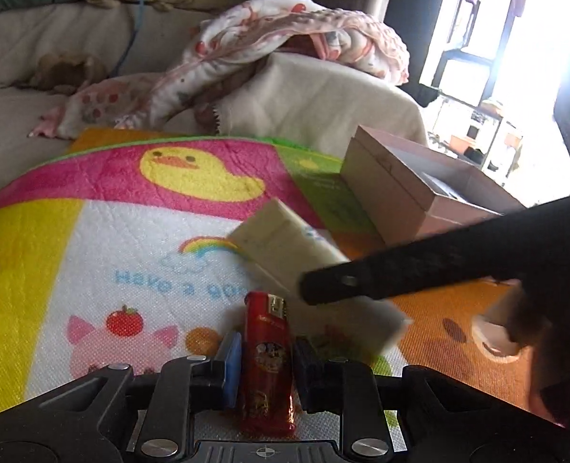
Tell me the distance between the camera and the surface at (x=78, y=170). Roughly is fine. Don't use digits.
two hundred seventy-six millimetres
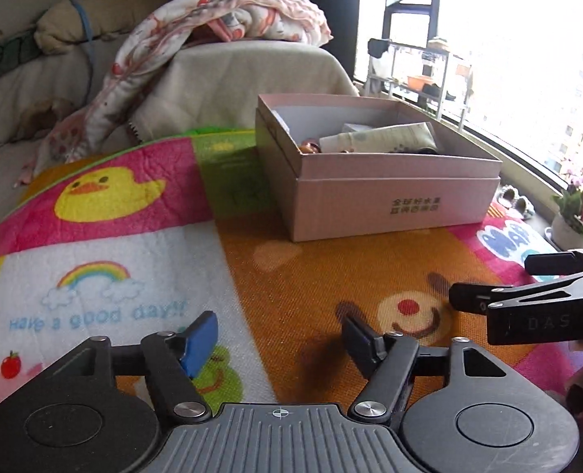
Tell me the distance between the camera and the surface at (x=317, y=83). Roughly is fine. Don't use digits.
four hundred thirty-nine millimetres
